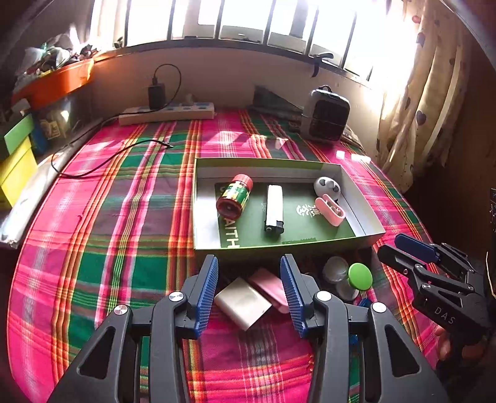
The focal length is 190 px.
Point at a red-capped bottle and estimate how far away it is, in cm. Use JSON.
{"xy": [235, 195], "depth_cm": 21.1}
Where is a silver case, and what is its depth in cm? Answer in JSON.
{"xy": [243, 302], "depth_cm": 14.8}
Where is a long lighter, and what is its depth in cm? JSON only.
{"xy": [274, 209], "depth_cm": 23.7}
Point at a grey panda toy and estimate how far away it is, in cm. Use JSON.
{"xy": [327, 186], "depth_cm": 27.5}
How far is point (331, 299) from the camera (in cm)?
7.3
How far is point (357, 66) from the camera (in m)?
0.462
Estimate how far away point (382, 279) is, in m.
0.199
